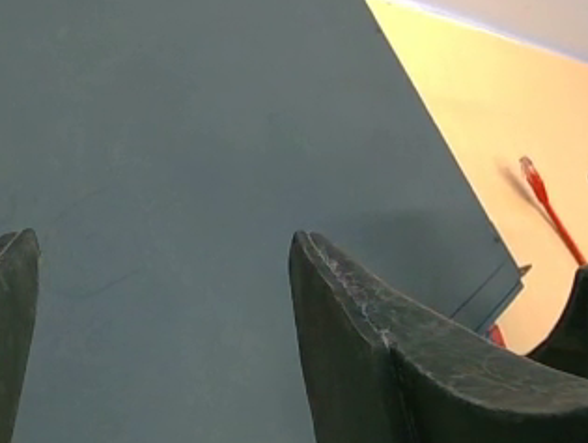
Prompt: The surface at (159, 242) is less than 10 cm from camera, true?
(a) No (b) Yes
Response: (a) No

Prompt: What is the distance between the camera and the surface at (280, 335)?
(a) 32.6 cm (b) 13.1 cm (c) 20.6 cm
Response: (a) 32.6 cm

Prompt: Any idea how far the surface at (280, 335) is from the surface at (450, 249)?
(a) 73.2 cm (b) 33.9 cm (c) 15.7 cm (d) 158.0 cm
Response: (c) 15.7 cm

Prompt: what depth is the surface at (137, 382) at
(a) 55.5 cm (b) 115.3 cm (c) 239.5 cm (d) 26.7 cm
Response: (d) 26.7 cm

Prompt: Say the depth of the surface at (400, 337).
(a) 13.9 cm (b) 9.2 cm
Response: (b) 9.2 cm

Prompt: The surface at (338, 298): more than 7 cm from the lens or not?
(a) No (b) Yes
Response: (b) Yes

